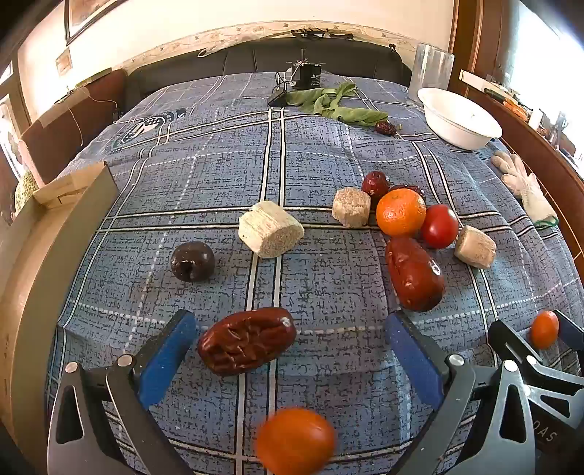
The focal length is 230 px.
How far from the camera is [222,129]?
238 millimetres

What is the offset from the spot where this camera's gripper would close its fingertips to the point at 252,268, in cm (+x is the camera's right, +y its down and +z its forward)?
(-2.3, -2.1, 0.2)

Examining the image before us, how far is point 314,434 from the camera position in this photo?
0.060m

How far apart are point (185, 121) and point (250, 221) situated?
25.9cm

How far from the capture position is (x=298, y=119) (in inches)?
8.90

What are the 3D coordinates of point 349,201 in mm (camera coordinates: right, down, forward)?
(38, -29, 143)

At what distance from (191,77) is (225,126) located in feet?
3.964

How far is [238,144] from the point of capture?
0.216 metres

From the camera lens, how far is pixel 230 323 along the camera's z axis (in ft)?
0.283

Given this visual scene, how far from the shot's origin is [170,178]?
187 millimetres

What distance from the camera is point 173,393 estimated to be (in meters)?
0.086

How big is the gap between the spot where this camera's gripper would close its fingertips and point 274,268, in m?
0.024

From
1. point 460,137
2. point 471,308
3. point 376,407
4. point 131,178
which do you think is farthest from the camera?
point 460,137

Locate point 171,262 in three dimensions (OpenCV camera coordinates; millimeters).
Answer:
(-69, 9, 116)

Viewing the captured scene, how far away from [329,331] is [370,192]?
9.7 cm

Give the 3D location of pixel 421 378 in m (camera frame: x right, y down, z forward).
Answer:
(0.050, 0.052, 0.065)

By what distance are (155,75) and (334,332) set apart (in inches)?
65.27

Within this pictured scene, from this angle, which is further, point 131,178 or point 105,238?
point 131,178

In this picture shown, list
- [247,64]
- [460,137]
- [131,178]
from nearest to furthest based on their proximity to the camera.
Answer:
[131,178] → [460,137] → [247,64]

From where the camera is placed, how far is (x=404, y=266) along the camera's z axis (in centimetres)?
10.8

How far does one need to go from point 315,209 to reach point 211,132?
0.576ft

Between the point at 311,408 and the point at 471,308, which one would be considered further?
the point at 471,308

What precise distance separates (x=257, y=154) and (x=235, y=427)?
21.1 centimetres

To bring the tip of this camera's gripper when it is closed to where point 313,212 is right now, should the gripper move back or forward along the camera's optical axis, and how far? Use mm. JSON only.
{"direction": "forward", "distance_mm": 28}

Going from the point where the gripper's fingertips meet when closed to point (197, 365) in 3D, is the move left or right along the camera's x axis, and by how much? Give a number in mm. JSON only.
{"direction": "left", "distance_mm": 48}

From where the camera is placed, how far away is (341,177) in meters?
0.182

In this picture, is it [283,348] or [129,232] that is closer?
[283,348]
